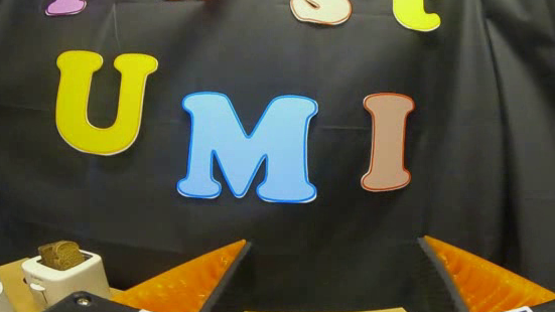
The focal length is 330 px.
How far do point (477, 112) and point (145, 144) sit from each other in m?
0.968

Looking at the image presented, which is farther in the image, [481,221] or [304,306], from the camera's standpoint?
[304,306]

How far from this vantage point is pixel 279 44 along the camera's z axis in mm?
891

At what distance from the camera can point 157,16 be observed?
0.863 m

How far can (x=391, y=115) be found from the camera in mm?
886

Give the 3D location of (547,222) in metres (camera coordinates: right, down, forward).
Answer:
(0.632, 0.224, 0.567)

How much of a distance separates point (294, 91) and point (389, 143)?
0.319m

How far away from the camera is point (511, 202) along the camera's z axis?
2.269 ft

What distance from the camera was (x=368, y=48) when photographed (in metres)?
0.903

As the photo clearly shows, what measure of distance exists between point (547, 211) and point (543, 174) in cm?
11.1

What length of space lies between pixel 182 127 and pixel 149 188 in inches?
8.46

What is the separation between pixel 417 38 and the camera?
0.915 meters

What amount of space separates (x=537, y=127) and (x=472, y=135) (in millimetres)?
213

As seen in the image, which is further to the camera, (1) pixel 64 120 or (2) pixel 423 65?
(2) pixel 423 65

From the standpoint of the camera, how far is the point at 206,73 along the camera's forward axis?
2.850ft

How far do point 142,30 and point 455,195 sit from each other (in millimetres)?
1088

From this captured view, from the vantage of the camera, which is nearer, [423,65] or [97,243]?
[97,243]

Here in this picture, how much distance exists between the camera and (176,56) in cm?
86.2

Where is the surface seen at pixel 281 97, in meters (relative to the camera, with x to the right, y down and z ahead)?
(0.010, -0.183, 0.877)

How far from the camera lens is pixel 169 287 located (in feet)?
0.374

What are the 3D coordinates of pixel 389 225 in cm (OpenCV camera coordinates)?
(31.3, 23.9, 87.9)
